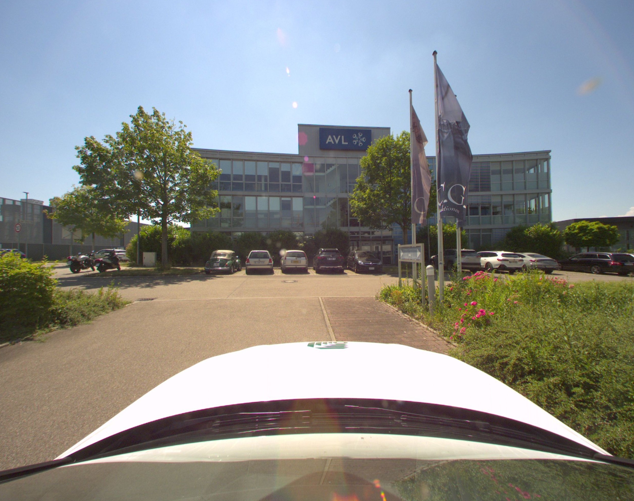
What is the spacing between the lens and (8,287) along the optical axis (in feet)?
16.4

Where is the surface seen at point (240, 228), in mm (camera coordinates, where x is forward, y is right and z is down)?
(24788, -7587, -2110)

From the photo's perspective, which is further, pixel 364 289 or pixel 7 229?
pixel 7 229

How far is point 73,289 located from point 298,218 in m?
20.3

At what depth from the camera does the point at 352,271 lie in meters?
17.3

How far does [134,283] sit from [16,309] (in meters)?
6.91

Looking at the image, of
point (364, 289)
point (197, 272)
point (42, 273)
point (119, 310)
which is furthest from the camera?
point (197, 272)

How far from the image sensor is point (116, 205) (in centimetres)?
1362

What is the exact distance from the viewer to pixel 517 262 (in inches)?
626

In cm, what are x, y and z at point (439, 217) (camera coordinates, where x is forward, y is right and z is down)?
(597, 301, -79)

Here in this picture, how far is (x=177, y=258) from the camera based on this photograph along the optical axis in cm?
2016

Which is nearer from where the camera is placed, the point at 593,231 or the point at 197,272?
the point at 197,272

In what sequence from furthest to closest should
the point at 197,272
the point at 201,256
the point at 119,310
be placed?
the point at 201,256, the point at 197,272, the point at 119,310

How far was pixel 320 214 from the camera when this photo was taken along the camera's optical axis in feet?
92.6

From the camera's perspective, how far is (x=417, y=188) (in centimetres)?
736

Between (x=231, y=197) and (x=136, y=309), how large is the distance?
1980cm

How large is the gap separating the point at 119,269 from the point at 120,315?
13793 millimetres

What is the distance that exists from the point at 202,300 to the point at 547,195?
112ft

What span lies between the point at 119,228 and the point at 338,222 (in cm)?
2040

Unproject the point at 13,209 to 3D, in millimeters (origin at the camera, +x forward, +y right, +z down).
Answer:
(38211, -45351, -6014)

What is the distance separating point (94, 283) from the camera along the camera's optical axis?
1116 centimetres

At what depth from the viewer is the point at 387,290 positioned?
303 inches

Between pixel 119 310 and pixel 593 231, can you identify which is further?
pixel 593 231
